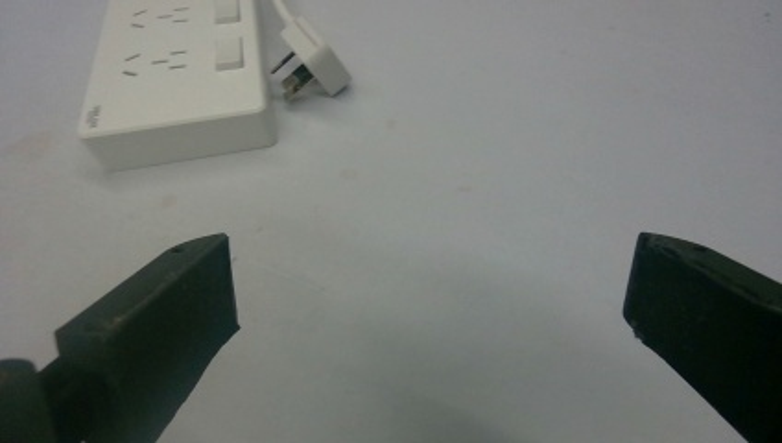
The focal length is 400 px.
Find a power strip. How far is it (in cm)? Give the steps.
Location: (177, 106)
Edges: (89, 89), (262, 63)
Span in the image = sqrt((262 - 89)**2 + (89 - 63)**2) = 175 px
Actual span ~ 8.6 cm
Distance = focal length * actual span / span in the image = 400 * 8.6 / 175 = 19.7 cm
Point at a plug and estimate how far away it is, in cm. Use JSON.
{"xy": [321, 69], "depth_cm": 21.4}
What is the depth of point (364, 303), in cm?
16.9
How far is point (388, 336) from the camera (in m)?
0.16
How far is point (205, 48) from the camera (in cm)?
21.9
